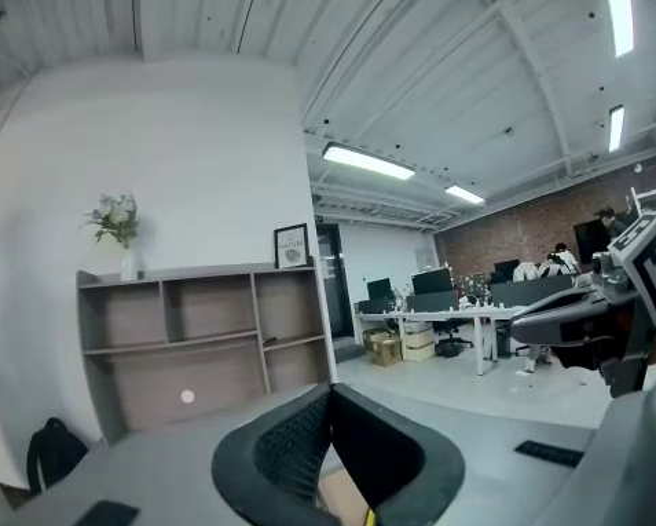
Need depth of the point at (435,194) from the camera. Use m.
Somewhere near 3.961 m.
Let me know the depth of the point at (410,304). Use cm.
289.8 cm.
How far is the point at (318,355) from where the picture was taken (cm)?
Estimated at 85.3 cm.
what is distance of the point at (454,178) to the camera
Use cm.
The camera is 339.3 cm from the point at (454,178).
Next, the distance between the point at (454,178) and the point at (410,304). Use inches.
Approximately 98.3 in.
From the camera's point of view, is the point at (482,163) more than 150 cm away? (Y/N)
Y
